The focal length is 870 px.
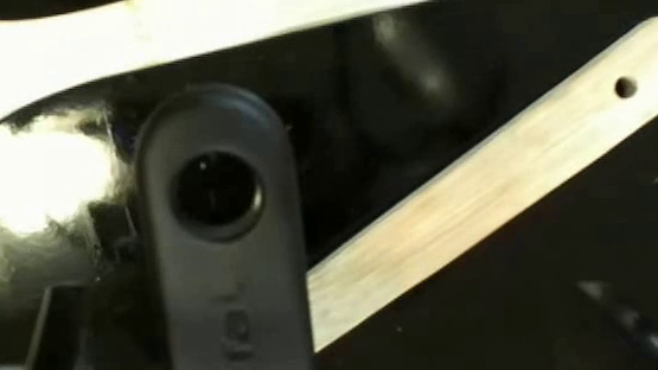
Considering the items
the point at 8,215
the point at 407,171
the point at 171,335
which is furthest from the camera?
the point at 407,171

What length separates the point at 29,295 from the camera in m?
0.263

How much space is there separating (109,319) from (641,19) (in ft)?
0.614

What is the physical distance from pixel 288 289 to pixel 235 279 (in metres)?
0.010

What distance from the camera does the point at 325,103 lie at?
0.275 metres

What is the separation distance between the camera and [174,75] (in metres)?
0.266

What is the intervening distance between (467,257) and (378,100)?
0.057 meters

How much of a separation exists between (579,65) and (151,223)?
17.1cm

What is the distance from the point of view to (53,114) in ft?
0.855

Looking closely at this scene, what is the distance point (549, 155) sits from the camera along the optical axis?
27.8 cm

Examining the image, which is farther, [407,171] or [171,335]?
[407,171]

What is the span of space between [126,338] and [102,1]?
10.6 centimetres

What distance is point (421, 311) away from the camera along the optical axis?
285mm

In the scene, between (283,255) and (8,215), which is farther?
(8,215)

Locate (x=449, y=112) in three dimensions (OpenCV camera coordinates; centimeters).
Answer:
(3.6, -2.2, 28.1)

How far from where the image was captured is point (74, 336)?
13.0cm

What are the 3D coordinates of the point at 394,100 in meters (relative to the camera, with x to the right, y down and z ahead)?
(0.019, -0.026, 0.278)

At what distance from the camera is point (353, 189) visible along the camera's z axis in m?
0.278

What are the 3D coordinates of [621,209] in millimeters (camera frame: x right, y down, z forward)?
(89, 8, 293)

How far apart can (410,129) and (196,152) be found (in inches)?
5.12

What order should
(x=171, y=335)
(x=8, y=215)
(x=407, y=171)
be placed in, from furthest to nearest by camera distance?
1. (x=407, y=171)
2. (x=8, y=215)
3. (x=171, y=335)

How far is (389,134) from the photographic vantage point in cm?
27.9

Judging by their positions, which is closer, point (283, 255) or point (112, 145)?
point (283, 255)
